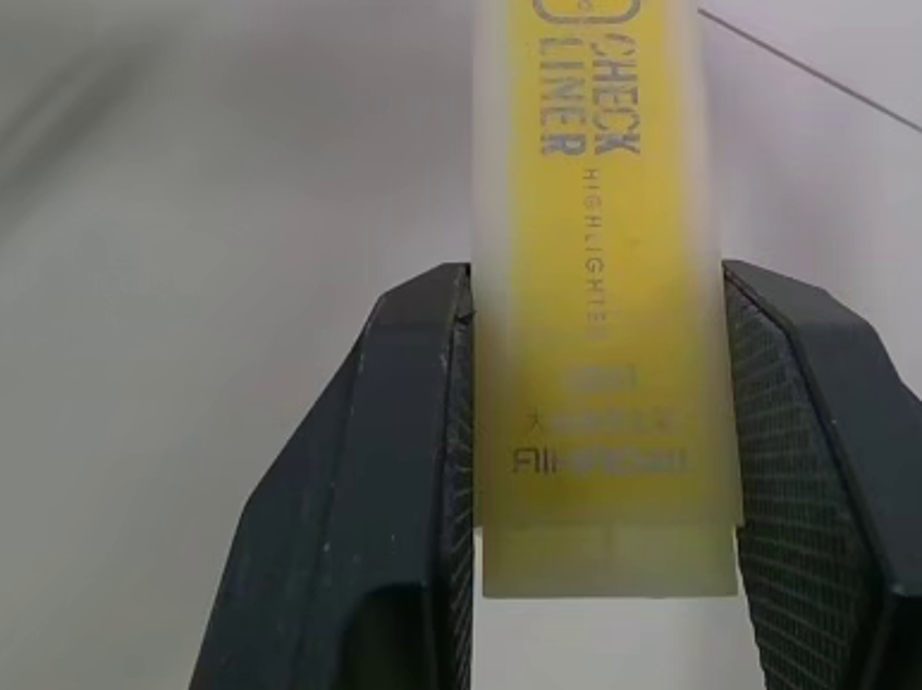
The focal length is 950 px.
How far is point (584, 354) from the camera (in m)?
0.087
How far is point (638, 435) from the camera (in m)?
0.084
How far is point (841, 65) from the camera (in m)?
0.270
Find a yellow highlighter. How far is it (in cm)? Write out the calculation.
Location: (598, 91)
Endpoints: (474, 135), (706, 132)
Span in the image = √((706 − 474)² + (135 − 132)²) = 232 px
Actual span ≈ 2.4 cm
Distance = focal length × actual span ÷ span in the image = 950 × 2.4 ÷ 232 = 9.8 cm
